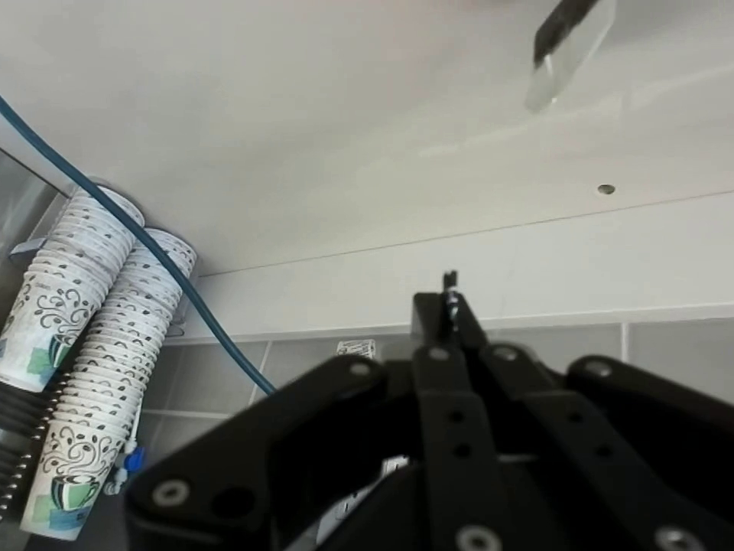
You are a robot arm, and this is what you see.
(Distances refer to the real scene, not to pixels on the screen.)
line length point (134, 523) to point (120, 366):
63.6 cm
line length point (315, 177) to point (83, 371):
35.7 cm
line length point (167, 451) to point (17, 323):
24.1 cm
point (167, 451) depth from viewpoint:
70.0 cm
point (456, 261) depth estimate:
59.6 cm
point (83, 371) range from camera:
63.8 cm
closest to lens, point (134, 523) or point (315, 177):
point (134, 523)
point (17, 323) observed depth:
58.6 cm
